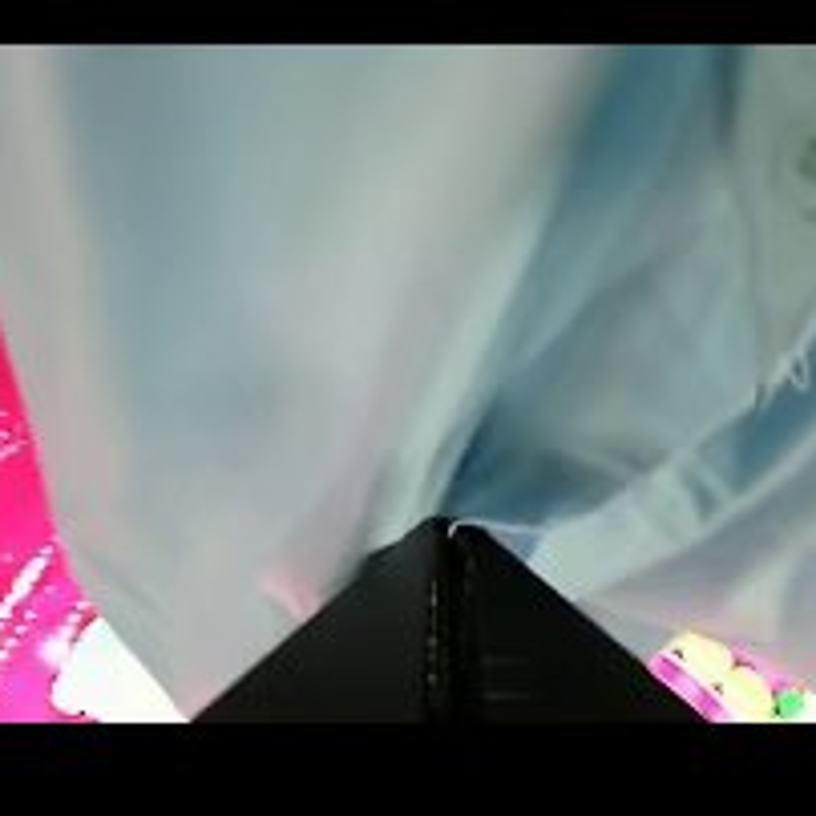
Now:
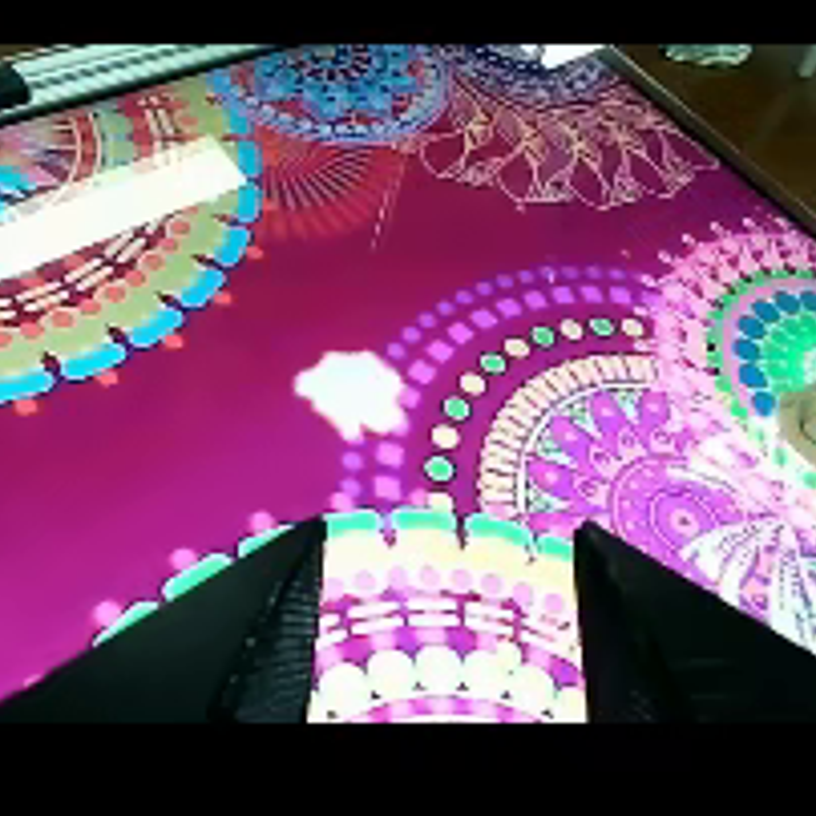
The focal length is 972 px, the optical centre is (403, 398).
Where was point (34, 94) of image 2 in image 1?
out of view
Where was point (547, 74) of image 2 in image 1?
out of view
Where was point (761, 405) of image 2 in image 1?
out of view
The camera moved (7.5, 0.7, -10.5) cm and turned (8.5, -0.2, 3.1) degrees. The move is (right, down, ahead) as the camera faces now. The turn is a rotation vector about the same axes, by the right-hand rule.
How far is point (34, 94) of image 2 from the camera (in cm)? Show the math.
Same point in image 1: out of view, so can't triangulate
Depth by eye: about 96.4 cm
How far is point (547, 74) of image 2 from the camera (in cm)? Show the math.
Same point in image 1: out of view, so can't triangulate
Depth by eye: about 117.8 cm
